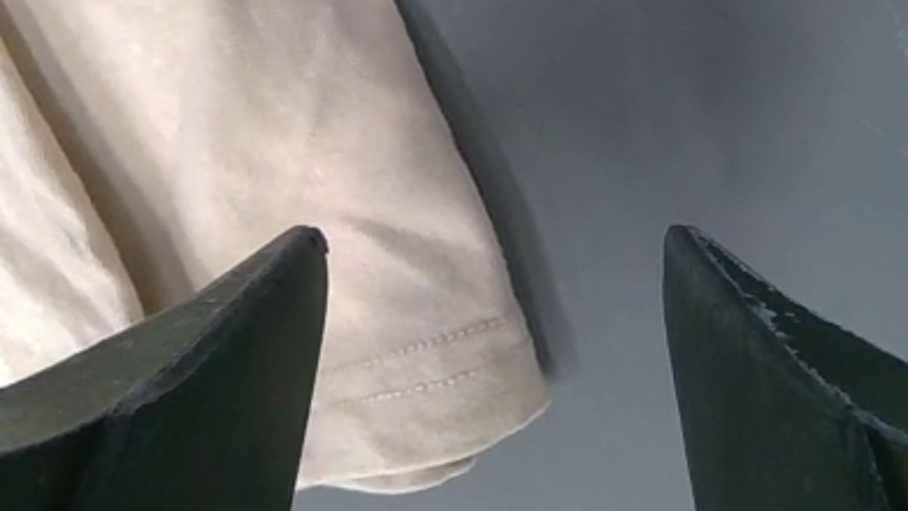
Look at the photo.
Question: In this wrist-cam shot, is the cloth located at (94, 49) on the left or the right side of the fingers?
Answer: Left, judging by the image.

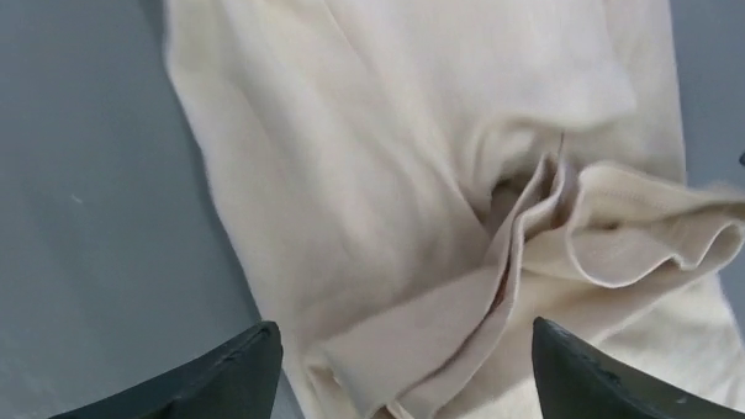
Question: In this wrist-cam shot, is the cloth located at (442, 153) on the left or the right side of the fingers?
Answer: Right, judging by the image.

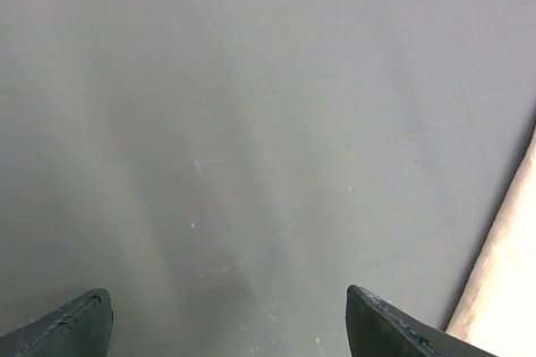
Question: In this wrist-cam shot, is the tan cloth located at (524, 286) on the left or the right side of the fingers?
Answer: Right, judging by the image.

